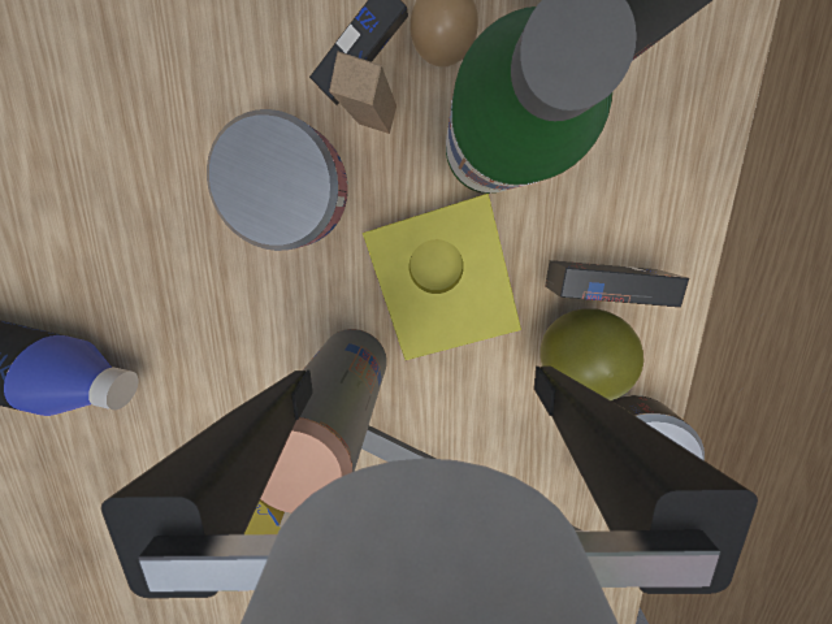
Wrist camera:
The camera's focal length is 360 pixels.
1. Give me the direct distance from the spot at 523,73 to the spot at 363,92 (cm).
10.4 cm.
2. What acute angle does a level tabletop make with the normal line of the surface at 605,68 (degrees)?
90°.
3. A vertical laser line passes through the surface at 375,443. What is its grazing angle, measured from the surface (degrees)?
90°.
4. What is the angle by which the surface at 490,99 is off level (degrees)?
60°.
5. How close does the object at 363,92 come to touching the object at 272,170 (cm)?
2.2 cm.
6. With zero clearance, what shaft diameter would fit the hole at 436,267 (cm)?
3.8 cm.
